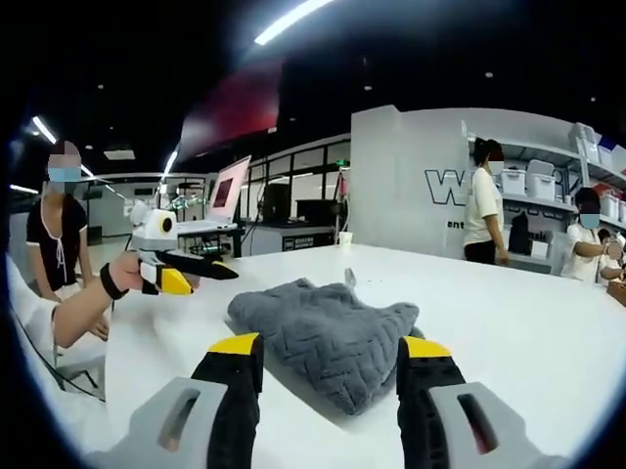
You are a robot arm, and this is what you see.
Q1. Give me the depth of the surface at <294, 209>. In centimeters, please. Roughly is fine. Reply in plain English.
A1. From the lens, the surface at <294, 209> is about 440 centimeters away.

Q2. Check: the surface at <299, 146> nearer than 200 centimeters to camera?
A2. nope

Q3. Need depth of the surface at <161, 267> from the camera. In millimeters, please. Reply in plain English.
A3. The surface at <161, 267> has a depth from the camera of 181 millimeters.

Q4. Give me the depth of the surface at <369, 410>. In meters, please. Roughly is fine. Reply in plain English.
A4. From the viewpoint of this photo, the surface at <369, 410> is 0.14 meters away.

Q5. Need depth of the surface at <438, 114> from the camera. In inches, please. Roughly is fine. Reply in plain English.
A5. The range from the camera to the surface at <438, 114> is 83 inches.

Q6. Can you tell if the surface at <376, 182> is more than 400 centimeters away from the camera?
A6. nope

